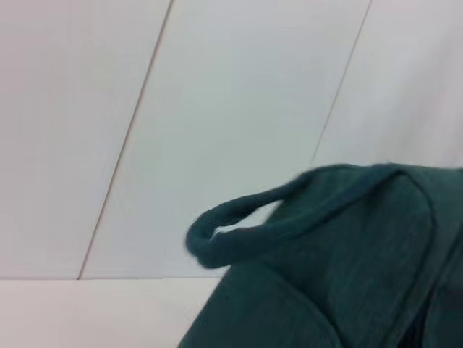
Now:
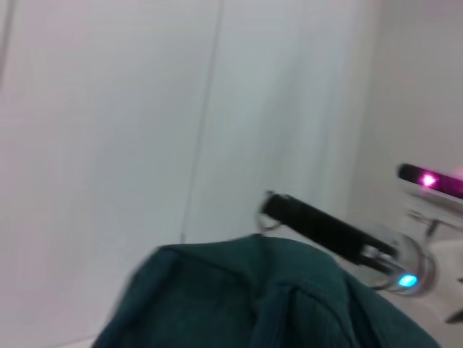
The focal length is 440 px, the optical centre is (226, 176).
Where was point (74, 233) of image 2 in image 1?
[202, 176]
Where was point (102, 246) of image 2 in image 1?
[224, 195]
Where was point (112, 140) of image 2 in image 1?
[249, 92]
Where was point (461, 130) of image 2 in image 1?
out of view
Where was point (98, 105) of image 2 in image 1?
[243, 55]
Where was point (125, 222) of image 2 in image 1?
[247, 176]
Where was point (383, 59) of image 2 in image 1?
out of view
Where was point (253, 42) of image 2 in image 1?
[404, 12]
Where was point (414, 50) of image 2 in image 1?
out of view
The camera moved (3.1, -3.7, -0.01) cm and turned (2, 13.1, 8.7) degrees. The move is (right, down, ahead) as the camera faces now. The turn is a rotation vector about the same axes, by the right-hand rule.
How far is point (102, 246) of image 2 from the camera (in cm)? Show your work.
Same point in image 1: (224, 195)
Lens distortion: small
Without the rotation = (224, 195) rotated by (-2, -13.1, -8.7) degrees = (126, 219)
Shift in y = 219 - 246 = -27 px
Pixels from centre = 219 - 176 = 43 px
Depth = (focal length × move down - pixels from centre × move ahead) / shift = (440 × (-3.7) - 43 × (-0.01)) / (-27) = (-1628 - (-0.43)) / (-27) = -1627.57 / (-27) = 60.3 cm
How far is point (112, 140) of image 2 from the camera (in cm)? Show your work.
Same point in image 1: (249, 92)
Lens distortion: small
Without the rotation = (249, 92) rotated by (-2, -13.1, -8.7) degrees = (136, 112)
Shift in y = 112 - 140 = -28 px
Pixels from centre = 112 - 176 = -64 px
Depth = (focal length × move down - pixels from centre × move ahead) / shift = (440 × (-3.7) - (-64) × (-0.01)) / (-28) = (-1628 - 0.64) / (-28) = -1628.64 / (-28) = 58.2 cm
